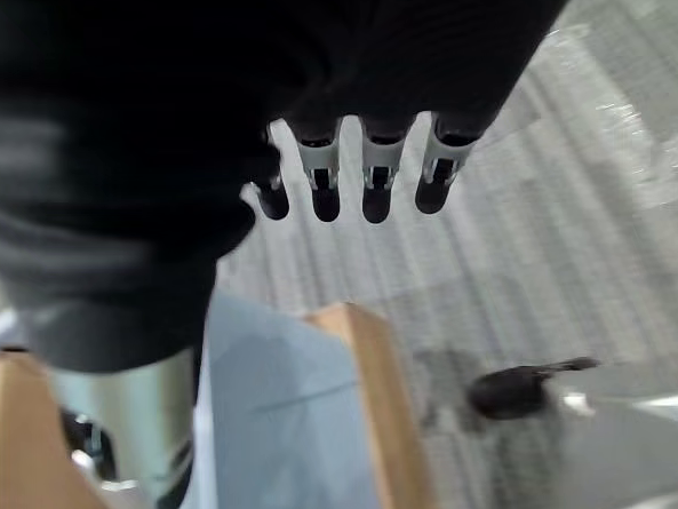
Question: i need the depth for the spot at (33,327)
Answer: 0.076 m

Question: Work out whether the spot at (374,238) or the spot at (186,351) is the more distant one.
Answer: the spot at (374,238)

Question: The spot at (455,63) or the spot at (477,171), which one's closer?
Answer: the spot at (455,63)

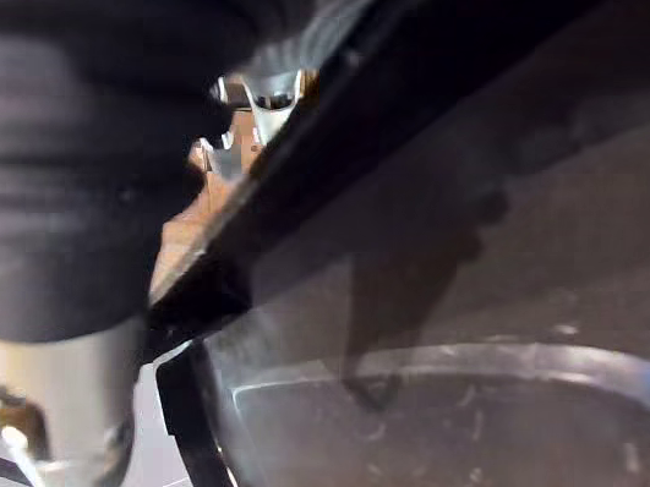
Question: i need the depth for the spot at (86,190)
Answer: 0.060 m

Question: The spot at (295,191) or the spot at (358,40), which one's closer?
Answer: the spot at (358,40)

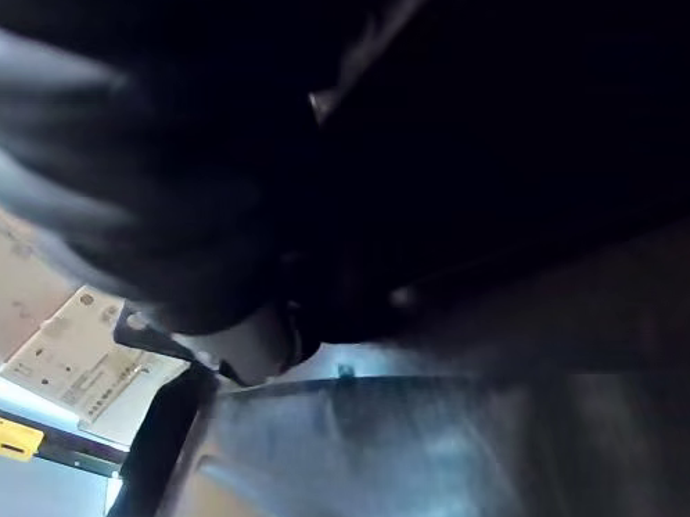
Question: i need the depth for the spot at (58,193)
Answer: 0.061 m

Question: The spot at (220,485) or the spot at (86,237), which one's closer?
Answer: the spot at (86,237)

